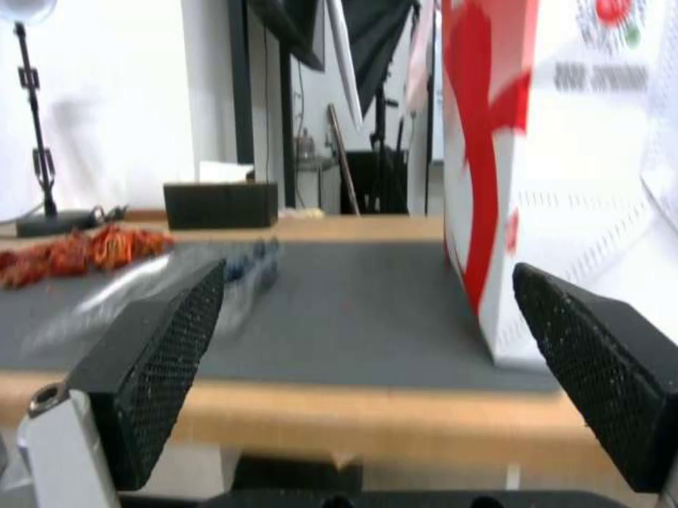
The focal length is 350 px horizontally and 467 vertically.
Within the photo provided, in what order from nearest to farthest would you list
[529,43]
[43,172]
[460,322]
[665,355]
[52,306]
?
[665,355], [529,43], [460,322], [52,306], [43,172]

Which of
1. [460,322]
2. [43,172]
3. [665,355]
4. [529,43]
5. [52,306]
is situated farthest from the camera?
[43,172]

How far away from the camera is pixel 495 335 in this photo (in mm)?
261

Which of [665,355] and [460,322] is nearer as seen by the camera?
[665,355]

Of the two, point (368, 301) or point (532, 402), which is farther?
point (368, 301)

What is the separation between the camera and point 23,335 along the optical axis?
0.330 meters

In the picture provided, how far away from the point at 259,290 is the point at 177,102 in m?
0.633

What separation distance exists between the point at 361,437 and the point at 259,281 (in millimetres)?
227

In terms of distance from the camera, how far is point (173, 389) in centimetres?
8.5

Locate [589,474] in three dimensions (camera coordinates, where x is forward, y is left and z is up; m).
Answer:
(0.204, -0.149, -0.099)

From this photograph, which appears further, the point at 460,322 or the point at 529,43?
the point at 460,322

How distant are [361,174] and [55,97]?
212.7 cm

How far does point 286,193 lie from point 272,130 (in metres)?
0.256

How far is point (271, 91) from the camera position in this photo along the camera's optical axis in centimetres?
126.7

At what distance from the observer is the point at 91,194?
92.4cm

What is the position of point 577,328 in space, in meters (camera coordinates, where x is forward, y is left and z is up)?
(0.088, -0.061, -0.014)

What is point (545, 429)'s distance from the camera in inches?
8.14

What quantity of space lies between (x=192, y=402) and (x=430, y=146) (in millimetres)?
2563

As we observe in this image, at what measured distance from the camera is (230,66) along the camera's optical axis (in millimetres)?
1057

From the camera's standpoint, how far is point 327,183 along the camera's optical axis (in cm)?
224.3

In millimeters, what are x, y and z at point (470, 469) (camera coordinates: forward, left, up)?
(214, -82, -101)

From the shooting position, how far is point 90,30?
851 mm

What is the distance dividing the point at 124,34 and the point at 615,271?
3.383 ft
